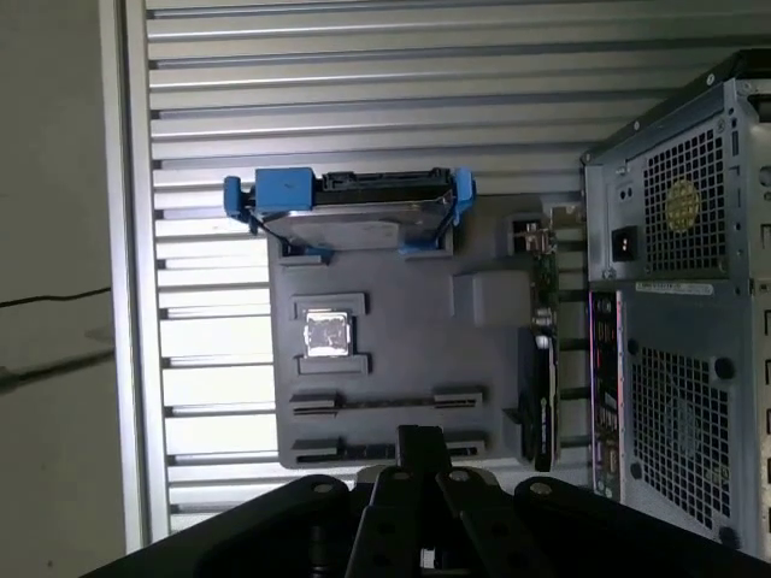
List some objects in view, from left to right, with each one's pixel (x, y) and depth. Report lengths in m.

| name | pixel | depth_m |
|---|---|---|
| silver CPU chip | [327, 332] | 0.361 |
| gray plastic tray | [435, 340] | 0.372 |
| computer case | [678, 200] | 0.278 |

